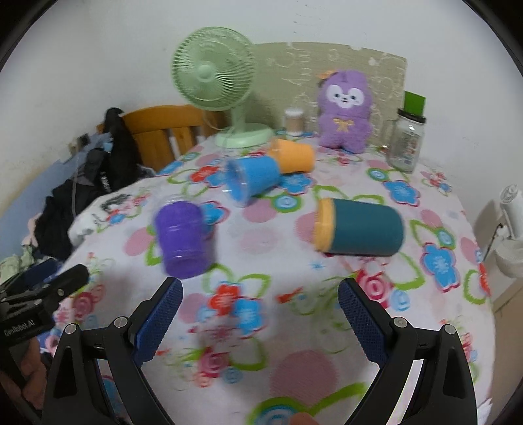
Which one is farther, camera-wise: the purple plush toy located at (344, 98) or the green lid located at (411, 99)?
the purple plush toy
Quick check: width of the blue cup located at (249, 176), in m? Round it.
about 0.06 metres
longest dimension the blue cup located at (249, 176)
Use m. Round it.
about 0.09 metres
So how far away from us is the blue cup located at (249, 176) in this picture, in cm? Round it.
about 28 centimetres
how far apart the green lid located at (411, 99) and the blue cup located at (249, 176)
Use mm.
about 382 millimetres
